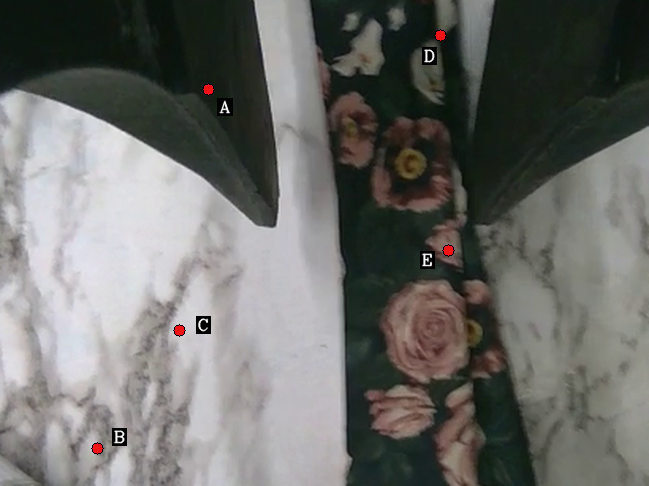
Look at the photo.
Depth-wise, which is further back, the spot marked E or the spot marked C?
the spot marked C
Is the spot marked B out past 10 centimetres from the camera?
yes
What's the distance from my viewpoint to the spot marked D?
about 15.5 centimetres
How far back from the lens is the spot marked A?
about 8.0 centimetres
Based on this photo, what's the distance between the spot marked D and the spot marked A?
about 9.2 centimetres
